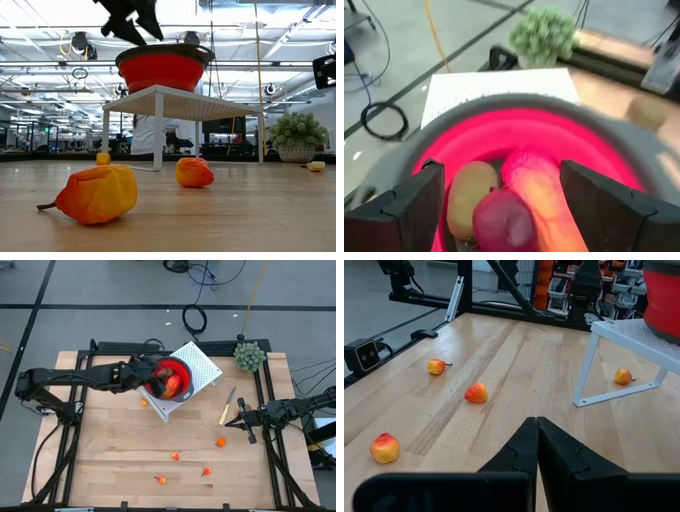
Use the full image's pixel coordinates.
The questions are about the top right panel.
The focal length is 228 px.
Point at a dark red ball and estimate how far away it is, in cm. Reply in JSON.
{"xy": [504, 218], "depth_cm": 14.3}
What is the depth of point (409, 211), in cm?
6.6
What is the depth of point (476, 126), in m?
0.22
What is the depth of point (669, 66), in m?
0.52
